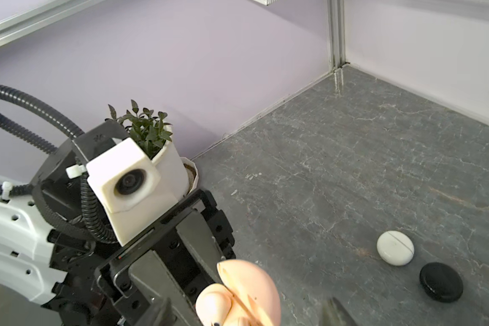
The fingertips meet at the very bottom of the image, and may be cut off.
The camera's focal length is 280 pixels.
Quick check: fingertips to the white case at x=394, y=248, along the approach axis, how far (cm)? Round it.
The white case at x=394, y=248: 25 centimetres.
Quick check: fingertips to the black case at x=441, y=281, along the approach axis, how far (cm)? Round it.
The black case at x=441, y=281: 20 centimetres.
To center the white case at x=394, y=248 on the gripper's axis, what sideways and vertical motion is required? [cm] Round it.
To line the gripper up with the white case at x=394, y=248 in its own frame, it should move 23 centimetres right and 23 centimetres down.
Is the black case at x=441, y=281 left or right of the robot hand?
Right.
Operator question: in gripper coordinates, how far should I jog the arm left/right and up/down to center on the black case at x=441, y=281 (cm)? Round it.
It's 27 centimetres right and 23 centimetres down in the gripper's frame.
